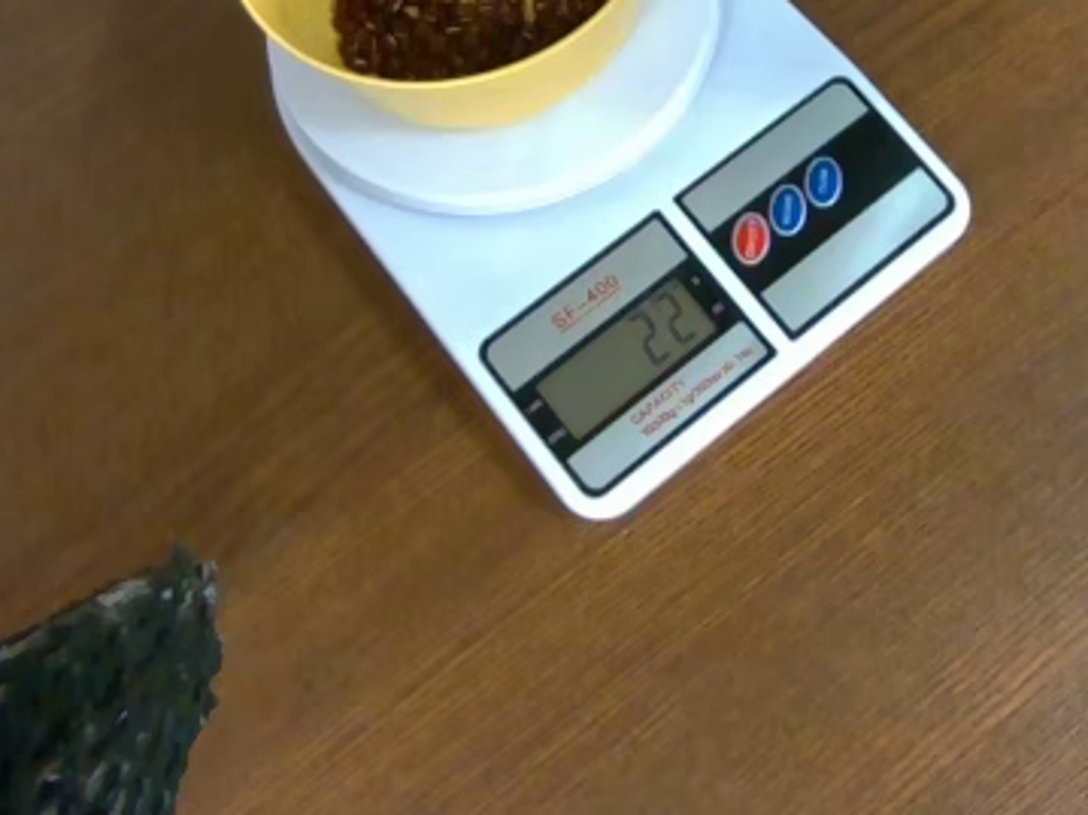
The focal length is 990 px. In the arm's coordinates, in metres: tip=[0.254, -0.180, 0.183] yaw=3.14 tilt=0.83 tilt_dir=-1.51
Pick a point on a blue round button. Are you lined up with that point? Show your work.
Blue round button: at (822, 174)
Spot straight below the gripper: (725, 654)
Gap right in the image ≈ 0.031 m
Gap up in the image ≈ 0.138 m
Image right, in the arm's axes = (cos(yaw), sin(yaw)) = (cos(3.14), sin(3.14)) = (-1.000, 0.002)
Image up, in the arm's axes = (-sin(yaw), cos(yaw)) = (-0.002, -1.000)
Move = gap right * image right + gap up * image up = 0.031 * (-1.000, 0.002) + 0.138 * (-0.002, -1.000) = (-0.031, -0.138) m
Target = tip + move = (0.254, -0.180) + (-0.031, -0.138) = (0.223, -0.318) m
Distance to move = sqrt((-0.031)^2 + (-0.138)^2) = 0.141 m
Lined up (within 0.02 m)? 0.141 >= 0.02, so no
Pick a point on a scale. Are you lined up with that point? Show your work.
Scale: at (640, 246)
Spot straight below the gripper: (725, 654)
Gap right in the image ≈ -0.024 m
Gap up in the image ≈ 0.113 m
Image right, in the arm's axes = (cos(yaw), sin(yaw)) = (cos(3.14), sin(3.14)) = (-1.000, 0.002)
Image up, in the arm's axes = (-sin(yaw), cos(yaw)) = (-0.002, -1.000)
Move = gap right * image right + gap up * image up = -0.024 * (-1.000, 0.002) + 0.113 * (-0.002, -1.000) = (0.024, -0.113) m
Target = tip + move = (0.254, -0.180) + (0.024, -0.113) = (0.278, -0.293) m
Distance to move = sqrt(0.024^2 + (-0.113)^2) = 0.116 m
Lined up (within 0.02 m)? 0.116 >= 0.02, so no
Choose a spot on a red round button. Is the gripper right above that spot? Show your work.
Red round button: at (750, 234)
Spot straight below the gripper: (725, 654)
Gap right in the image ≈ 0.008 m
Gap up in the image ≈ 0.118 m
Image right, in the arm's axes = (cos(yaw), sin(yaw)) = (cos(3.14), sin(3.14)) = (-1.000, 0.002)
Image up, in the arm's axes = (-sin(yaw), cos(yaw)) = (-0.002, -1.000)
Move = gap right * image right + gap up * image up = 0.008 * (-1.000, 0.002) + 0.118 * (-0.002, -1.000) = (-0.008, -0.118) m
Target = tip + move = (0.254, -0.180) + (-0.008, -0.118) = (0.246, -0.298) m
Distance to move = sqrt((-0.008)^2 + (-0.118)^2) = 0.118 m
Lined up (within 0.02 m)? 0.118 >= 0.02, so no
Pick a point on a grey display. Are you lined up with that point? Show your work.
Grey display: at (640, 346)
Spot straight below the gripper: (725, 654)
Gap right in the image ≈ -0.024 m
Gap up in the image ≈ 0.083 m
Image right, in the arm's axes = (cos(yaw), sin(yaw)) = (cos(3.14), sin(3.14)) = (-1.000, 0.002)
Image up, in the arm's axes = (-sin(yaw), cos(yaw)) = (-0.002, -1.000)
Move = gap right * image right + gap up * image up = -0.024 * (-1.000, 0.002) + 0.083 * (-0.002, -1.000) = (0.024, -0.083) m
Target = tip + move = (0.254, -0.180) + (0.024, -0.083) = (0.278, -0.263) m
Distance to move = sqrt(0.024^2 + (-0.083)^2) = 0.086 m
Lined up (within 0.02 m)? 0.086 >= 0.02, so no
